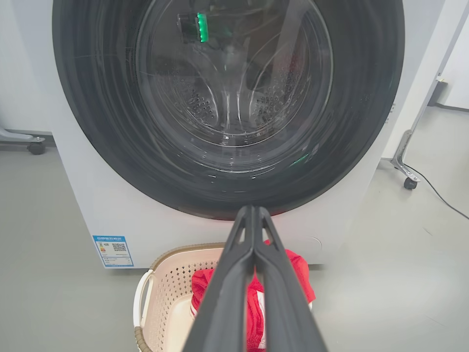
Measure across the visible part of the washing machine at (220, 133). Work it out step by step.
Actual size ≈ 47.6 cm
Edge pixels: (53, 133), (378, 133)
Apparent size = 378 - 53 = 325 px
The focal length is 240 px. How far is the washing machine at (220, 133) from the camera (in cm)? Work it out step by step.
Depth = focal length · actual size / apparent size = 240 · 47.6 / 325 = 35.2 cm
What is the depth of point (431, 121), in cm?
204.8
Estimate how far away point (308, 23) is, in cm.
30.9
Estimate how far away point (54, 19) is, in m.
0.25
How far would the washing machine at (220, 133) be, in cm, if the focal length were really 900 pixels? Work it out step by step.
Depth = focal length · actual size / apparent size = 900 · 47.6 / 325 = 131.8 cm
